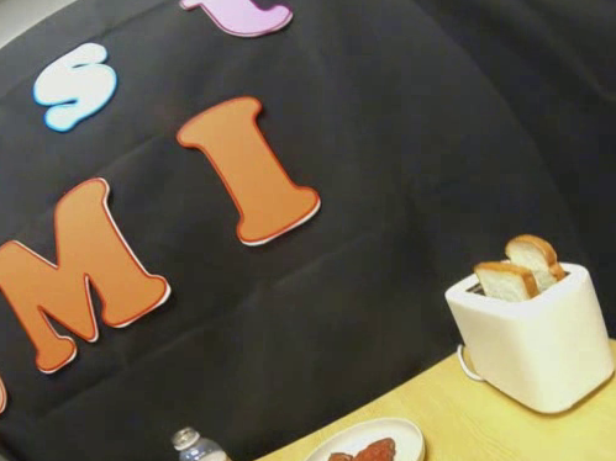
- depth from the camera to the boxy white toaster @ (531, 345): 13.3 inches.
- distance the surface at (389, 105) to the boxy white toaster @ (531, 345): 22.5 inches.
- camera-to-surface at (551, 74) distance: 23.6 inches.
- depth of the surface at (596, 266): 26.6 inches.
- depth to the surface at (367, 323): 27.5 inches.
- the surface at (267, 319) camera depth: 26.9 inches.
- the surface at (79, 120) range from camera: 26.9 inches.
